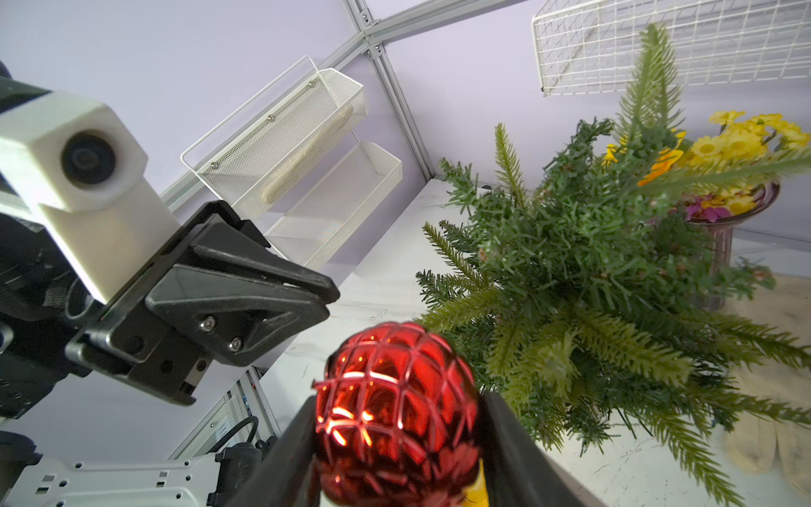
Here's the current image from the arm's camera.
You're looking through the wrist camera. How would you move to aim straight at the red lattice ornament @ column 398, row 396? No need to be exact. Answer: left 0 centimeters and up 3 centimeters
